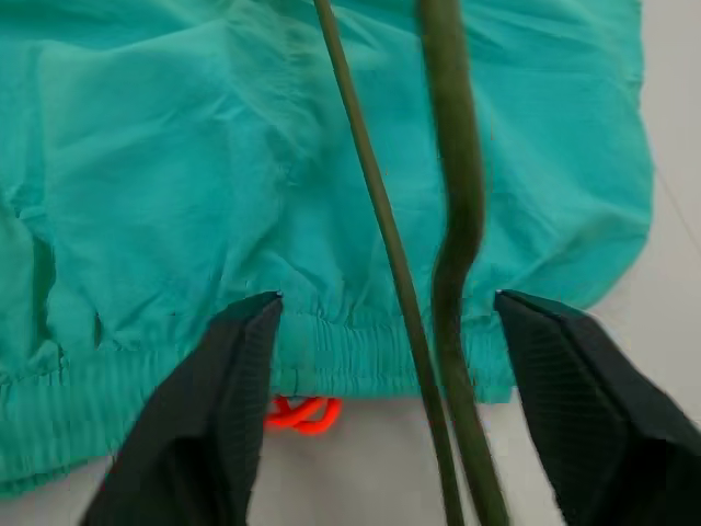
Q: Quick one: depth of the surface at x=77, y=197?
A: About 11.4cm from the camera.
Q: For this photo, is the small orange tag at x=301, y=412 or the surface at x=151, y=421 closer to the camera?
A: The surface at x=151, y=421, by the look of it.
Q: What distance separates the surface at x=569, y=505 from the camera?
A: That's 7.2cm.
Q: I want to know how far the surface at x=232, y=236 is from the camera.
A: Close to 11.7cm.
Q: what is distance of the surface at x=622, y=106 to the camera
A: Approximately 19.7cm.
Q: Please report the distance between the lens and the surface at x=145, y=224.
A: The surface at x=145, y=224 sits about 11.5cm away.
Q: How far is the surface at x=575, y=504 from me, looking through this camera?
A: Its depth is about 7.0cm.
Q: Distance between the surface at x=151, y=421 and the small orange tag at x=301, y=412 please
A: About 6.8cm, straight-line.
